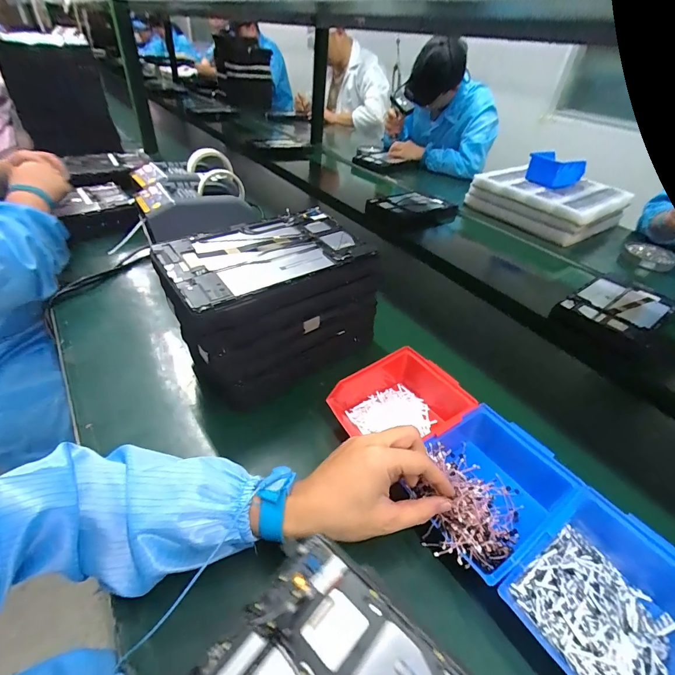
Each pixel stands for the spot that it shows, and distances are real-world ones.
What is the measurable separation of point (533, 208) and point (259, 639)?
1045mm

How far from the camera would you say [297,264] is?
17.05 inches

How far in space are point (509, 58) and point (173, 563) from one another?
188.5 cm

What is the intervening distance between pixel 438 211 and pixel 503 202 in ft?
0.57

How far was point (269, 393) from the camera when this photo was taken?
48.1cm

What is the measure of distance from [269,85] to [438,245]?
134.4cm

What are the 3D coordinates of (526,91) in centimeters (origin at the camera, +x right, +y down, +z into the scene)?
(85.2, -111.2, 162.3)

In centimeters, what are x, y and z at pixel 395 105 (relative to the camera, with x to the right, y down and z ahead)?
(20.7, -82.8, 128.2)

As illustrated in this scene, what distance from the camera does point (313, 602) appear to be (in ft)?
0.77

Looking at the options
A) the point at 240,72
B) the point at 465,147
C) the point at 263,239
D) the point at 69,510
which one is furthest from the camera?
the point at 240,72

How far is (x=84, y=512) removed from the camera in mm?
284

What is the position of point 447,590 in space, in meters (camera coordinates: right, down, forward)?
(0.105, 0.242, 0.343)

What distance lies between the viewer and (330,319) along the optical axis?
18.79 inches

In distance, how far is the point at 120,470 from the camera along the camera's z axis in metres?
0.31

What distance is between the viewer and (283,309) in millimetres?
411

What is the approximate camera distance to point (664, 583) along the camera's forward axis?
0.31m

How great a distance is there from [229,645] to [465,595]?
0.23 m

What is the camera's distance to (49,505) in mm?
264

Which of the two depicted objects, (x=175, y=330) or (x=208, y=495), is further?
(x=175, y=330)

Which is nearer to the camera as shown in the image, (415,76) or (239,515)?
(239,515)

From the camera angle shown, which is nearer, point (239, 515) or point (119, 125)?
point (239, 515)

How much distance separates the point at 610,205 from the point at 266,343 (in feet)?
3.30

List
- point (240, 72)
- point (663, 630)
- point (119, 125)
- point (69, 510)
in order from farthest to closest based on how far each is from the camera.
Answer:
point (240, 72) > point (119, 125) > point (663, 630) > point (69, 510)
